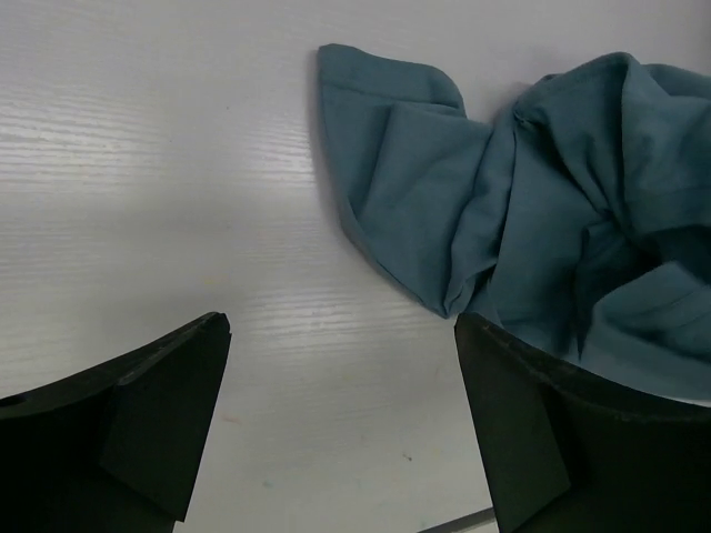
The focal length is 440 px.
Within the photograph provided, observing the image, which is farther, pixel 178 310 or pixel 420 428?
pixel 420 428

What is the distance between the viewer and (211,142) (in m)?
0.228

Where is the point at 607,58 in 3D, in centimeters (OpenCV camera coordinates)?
(14.2, -12.2, 24.5)

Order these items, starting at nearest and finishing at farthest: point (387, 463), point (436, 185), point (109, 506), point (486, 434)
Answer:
point (109, 506), point (486, 434), point (436, 185), point (387, 463)

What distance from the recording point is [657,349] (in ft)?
0.778

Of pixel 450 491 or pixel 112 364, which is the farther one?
pixel 450 491

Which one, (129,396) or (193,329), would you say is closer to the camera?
(129,396)

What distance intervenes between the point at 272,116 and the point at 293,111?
1.2 cm

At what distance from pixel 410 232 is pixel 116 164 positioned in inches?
6.62

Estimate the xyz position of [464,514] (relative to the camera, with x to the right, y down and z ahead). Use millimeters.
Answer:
(88, 199, 355)

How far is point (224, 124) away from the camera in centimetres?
22.9

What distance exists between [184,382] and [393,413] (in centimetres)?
22.1

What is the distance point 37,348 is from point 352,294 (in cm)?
16.9

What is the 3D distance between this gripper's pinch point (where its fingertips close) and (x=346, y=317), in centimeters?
13.1

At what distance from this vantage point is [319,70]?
9.59 inches

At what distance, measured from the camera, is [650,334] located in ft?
0.791

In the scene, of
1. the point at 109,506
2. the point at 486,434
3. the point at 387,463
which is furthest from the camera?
the point at 387,463

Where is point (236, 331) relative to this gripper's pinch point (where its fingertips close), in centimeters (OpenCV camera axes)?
(-6.5, 1.8, 10.1)

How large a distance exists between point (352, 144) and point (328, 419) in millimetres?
175

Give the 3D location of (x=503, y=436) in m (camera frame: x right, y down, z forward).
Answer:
(0.035, 0.039, 0.104)

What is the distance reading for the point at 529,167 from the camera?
0.278m

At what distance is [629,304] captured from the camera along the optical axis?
0.789 ft

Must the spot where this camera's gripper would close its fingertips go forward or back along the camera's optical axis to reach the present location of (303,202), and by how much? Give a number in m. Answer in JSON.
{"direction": "forward", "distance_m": 0.105}

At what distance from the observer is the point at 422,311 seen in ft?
0.997

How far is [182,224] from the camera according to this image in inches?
9.01

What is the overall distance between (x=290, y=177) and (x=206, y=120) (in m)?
0.053

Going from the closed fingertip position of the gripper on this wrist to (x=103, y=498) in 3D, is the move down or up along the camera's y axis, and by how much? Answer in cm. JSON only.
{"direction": "down", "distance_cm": 2.4}
